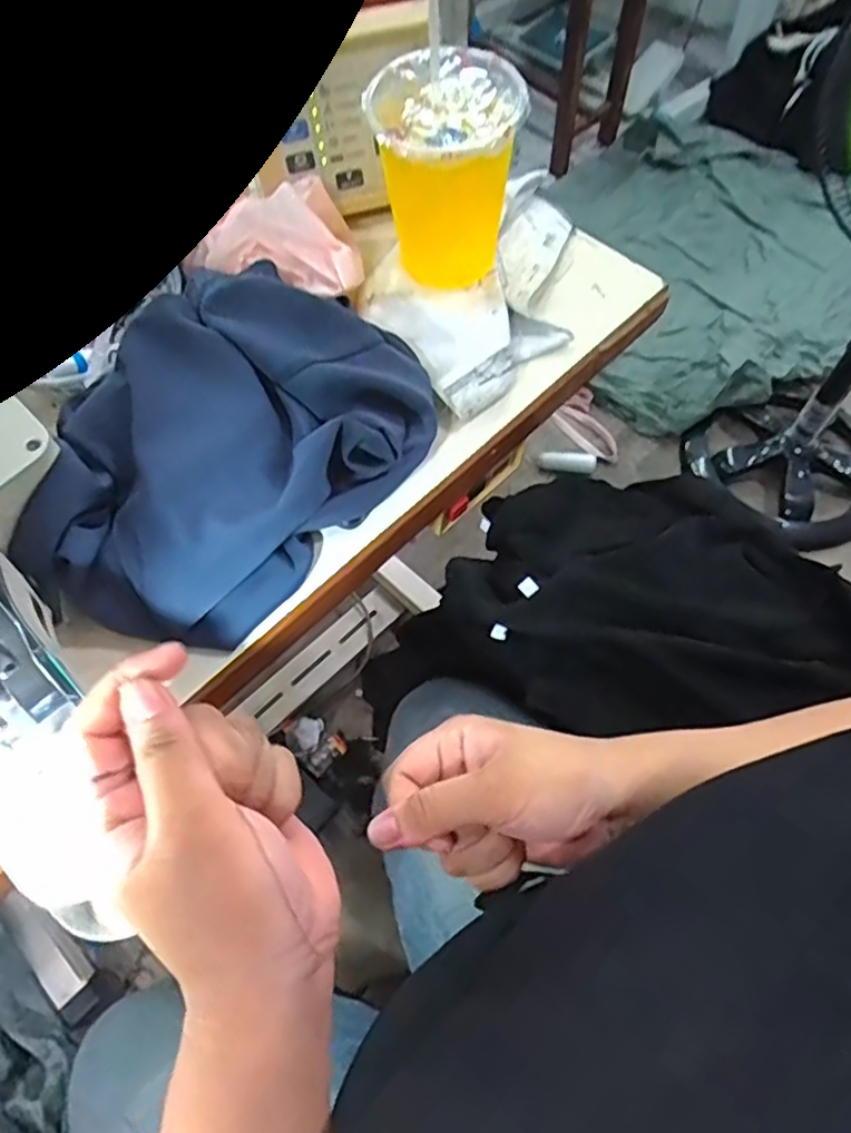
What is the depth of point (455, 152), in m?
0.511
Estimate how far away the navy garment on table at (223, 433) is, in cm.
48.9
